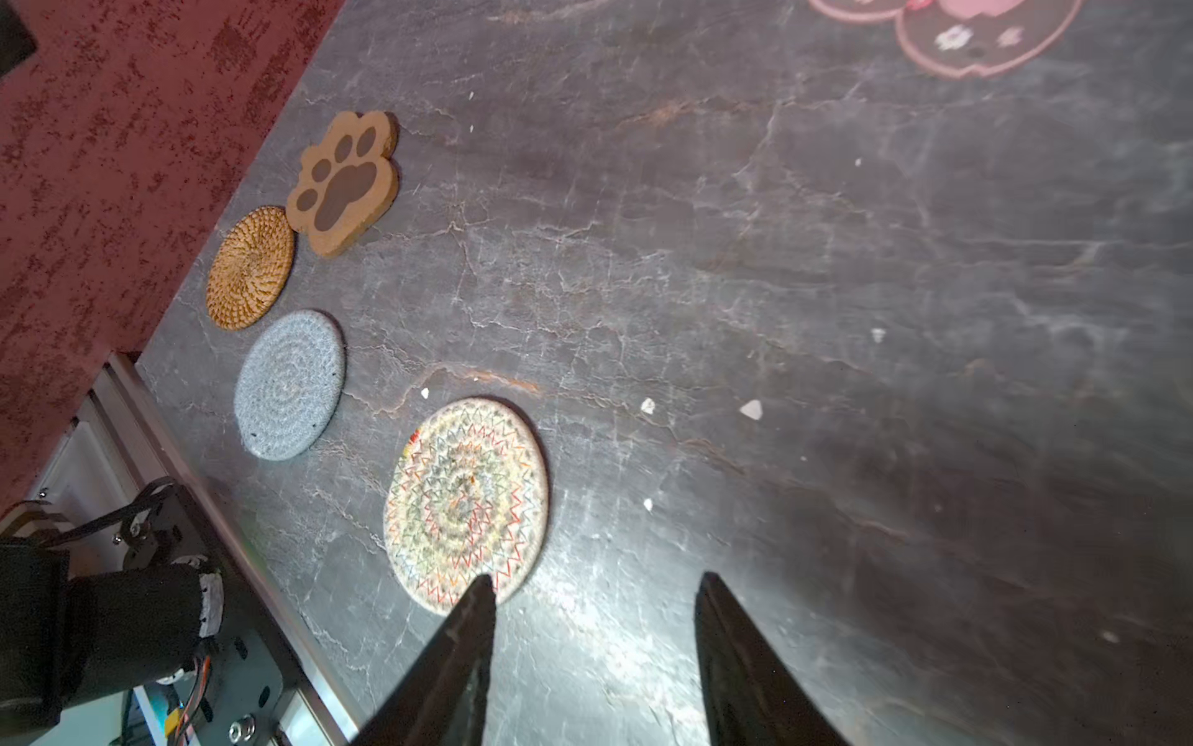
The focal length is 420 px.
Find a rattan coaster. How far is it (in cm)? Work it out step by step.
Pixel: (250, 265)
Opposite edges: (225, 329), (277, 205)
Apparent size = sqrt((277 - 225)^2 + (329 - 205)^2) = 134 px
True size: about 10.8 cm
Depth = focal length * true size / apparent size = 420 * 10.8 / 134 = 33.9 cm
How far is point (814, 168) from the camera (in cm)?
20.4
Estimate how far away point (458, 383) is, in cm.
25.6
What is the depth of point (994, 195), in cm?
17.3
